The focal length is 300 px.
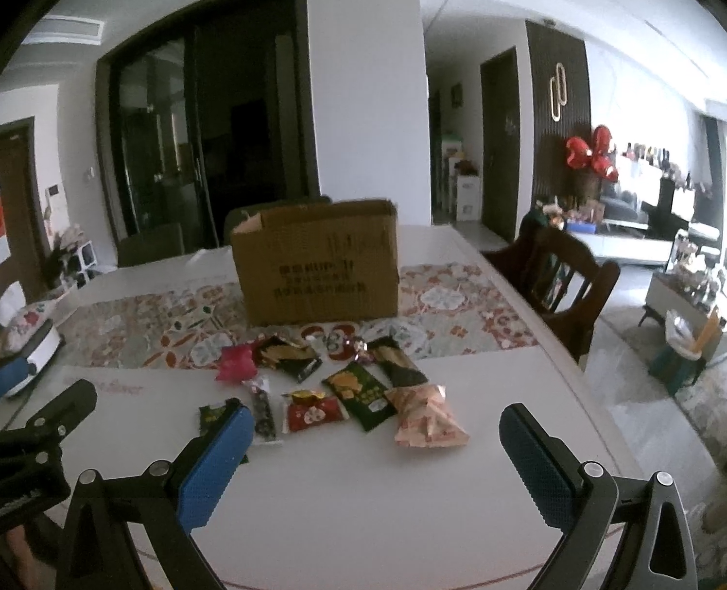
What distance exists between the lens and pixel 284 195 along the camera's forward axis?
170.7 cm

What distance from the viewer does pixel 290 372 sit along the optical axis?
33.7 centimetres

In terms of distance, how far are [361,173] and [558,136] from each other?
1886 millimetres

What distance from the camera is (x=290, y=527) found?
17.9 centimetres

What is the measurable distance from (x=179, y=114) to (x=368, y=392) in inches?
78.01

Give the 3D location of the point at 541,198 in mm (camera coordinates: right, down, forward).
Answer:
(1551, -881, 2220)

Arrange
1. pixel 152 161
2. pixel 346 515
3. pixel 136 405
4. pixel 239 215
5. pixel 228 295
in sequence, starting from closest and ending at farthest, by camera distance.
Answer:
pixel 346 515 → pixel 136 405 → pixel 228 295 → pixel 239 215 → pixel 152 161

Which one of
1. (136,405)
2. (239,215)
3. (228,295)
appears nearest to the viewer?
(136,405)

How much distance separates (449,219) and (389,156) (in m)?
2.39

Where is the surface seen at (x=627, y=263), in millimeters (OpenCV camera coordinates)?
(2568, -370, 2074)

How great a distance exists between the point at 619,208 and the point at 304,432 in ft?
10.91

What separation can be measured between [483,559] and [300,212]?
527 millimetres

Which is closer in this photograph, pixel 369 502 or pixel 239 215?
pixel 369 502

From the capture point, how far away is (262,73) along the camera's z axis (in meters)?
1.35

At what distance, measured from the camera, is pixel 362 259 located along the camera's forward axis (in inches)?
15.31

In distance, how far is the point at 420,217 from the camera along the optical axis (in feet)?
5.29

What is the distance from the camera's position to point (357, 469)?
0.23 meters

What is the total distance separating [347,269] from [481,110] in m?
3.66

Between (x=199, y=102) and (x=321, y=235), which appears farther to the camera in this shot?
(x=199, y=102)

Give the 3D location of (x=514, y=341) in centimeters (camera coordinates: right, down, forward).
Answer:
(20.1, 6.0, 36.0)

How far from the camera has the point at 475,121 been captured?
3.14 metres

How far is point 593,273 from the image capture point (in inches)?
18.03
